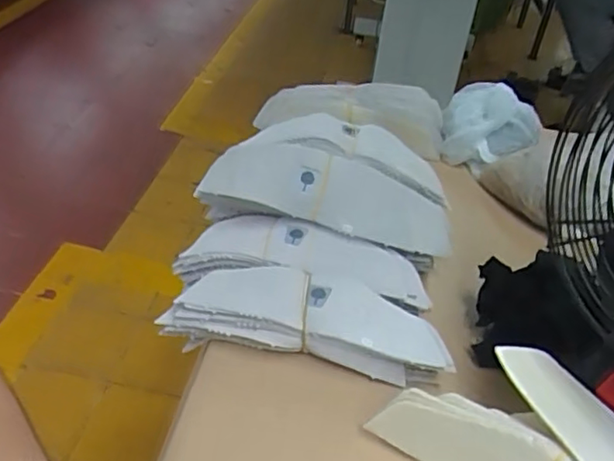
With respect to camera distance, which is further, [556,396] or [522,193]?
[522,193]

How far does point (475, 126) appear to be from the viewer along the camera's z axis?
682 millimetres

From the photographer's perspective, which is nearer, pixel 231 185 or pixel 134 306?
pixel 231 185

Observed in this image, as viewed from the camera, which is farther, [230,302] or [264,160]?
[264,160]

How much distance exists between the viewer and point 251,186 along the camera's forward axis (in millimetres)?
513

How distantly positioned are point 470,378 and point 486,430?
4.04 inches

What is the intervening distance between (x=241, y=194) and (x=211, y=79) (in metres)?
2.082

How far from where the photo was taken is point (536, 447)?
14.38 inches

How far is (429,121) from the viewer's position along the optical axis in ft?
2.412

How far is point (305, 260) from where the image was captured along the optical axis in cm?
48.9

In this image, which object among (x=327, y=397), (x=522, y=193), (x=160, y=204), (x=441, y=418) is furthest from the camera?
(x=160, y=204)

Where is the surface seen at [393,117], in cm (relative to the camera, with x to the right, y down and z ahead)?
(9.6, -12.6, 68.0)

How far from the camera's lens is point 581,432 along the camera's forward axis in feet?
1.228

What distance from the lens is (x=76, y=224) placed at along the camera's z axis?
2018mm

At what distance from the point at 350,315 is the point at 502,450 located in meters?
0.137

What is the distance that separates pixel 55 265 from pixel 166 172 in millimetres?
418

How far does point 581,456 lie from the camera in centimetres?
36.3

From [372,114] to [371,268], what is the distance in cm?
24.0

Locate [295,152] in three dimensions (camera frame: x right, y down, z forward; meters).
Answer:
(-0.009, -0.065, 0.511)

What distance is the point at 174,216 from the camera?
5.698 ft

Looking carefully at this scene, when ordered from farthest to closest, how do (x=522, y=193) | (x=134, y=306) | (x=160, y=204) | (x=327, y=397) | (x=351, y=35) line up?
(x=351, y=35)
(x=160, y=204)
(x=134, y=306)
(x=522, y=193)
(x=327, y=397)

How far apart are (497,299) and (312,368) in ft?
0.543

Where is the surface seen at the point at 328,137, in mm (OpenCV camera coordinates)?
(19, -83, 547)
